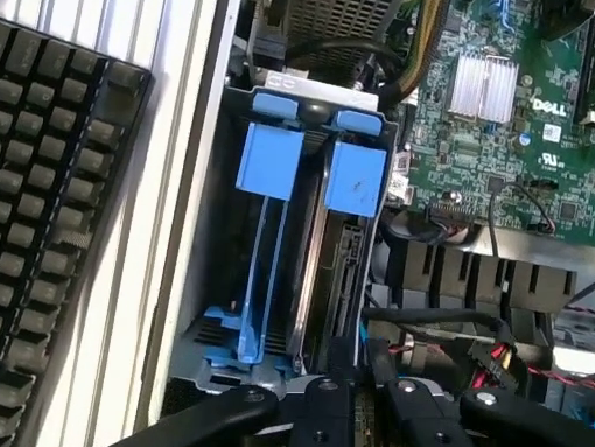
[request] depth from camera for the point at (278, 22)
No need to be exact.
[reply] Around 21 cm.
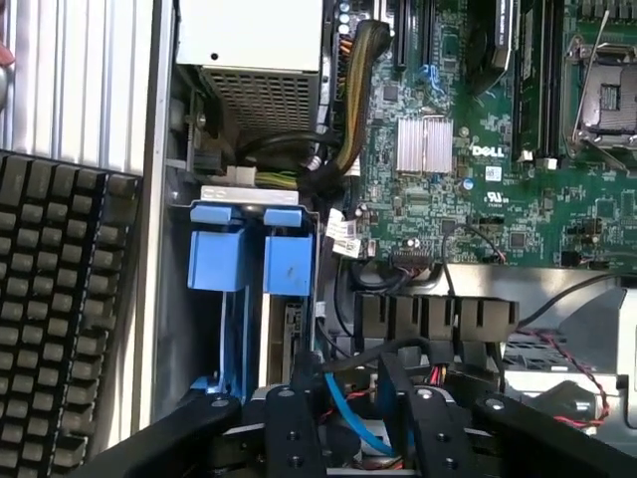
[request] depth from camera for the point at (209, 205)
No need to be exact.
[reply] Around 18 cm.
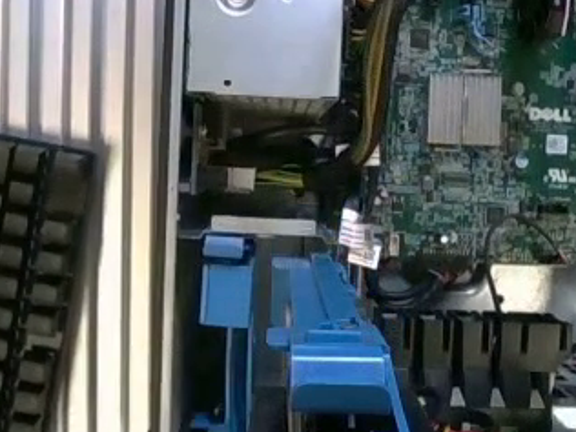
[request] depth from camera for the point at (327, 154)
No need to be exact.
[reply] Around 38 cm.
